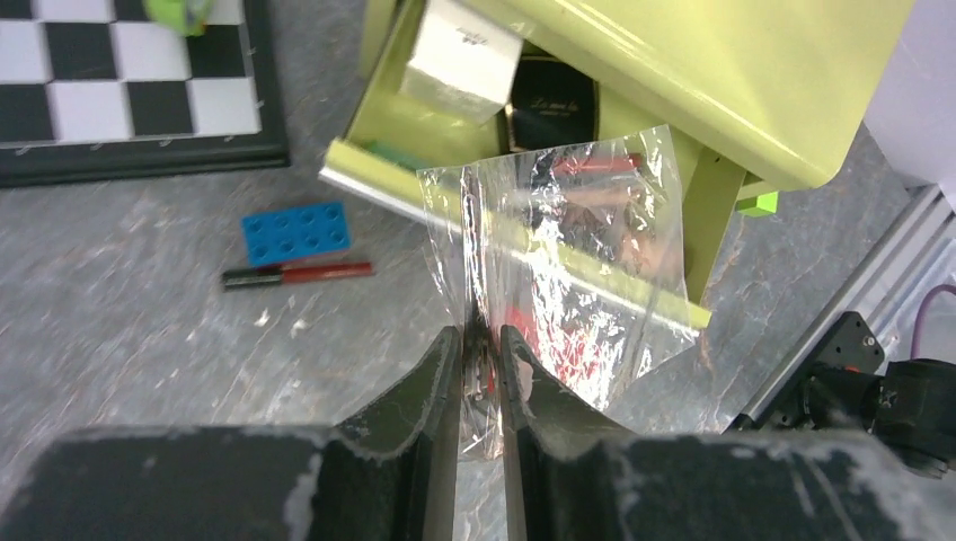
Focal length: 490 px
> Does the blue brick at (303, 231) fit in 6 cm of space side to side? Reply YES or NO.
YES
> What does the blue brick at (303, 231) measure lengthwise? In cm, please. Number only.
6.2
> how far between the blue brick at (303, 231) and the red pen at (276, 275)
In cm, please. Number only.
4.4
> Report the depth value at the blue brick at (303, 231). In cm, please. Number only.
31.7
